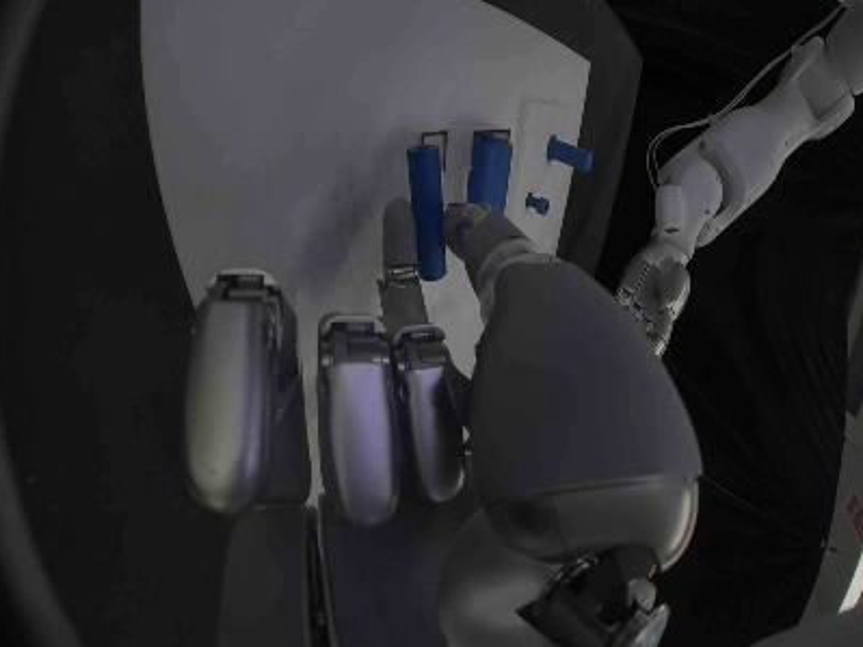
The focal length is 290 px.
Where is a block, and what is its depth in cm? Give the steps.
Location: (489, 167)
Edge pixels: (471, 170), (510, 176)
Apparent span = sqrt((510 - 471)**2 + (176 - 170)**2) = 39 px
Physical span ~ 2.5 cm
Distance from the camera = focal length * physical span / apparent span = 290 * 2.5 / 39 = 18.6 cm
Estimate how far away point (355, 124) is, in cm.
12.4
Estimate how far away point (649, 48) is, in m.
1.006
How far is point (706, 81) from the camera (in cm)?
91.6
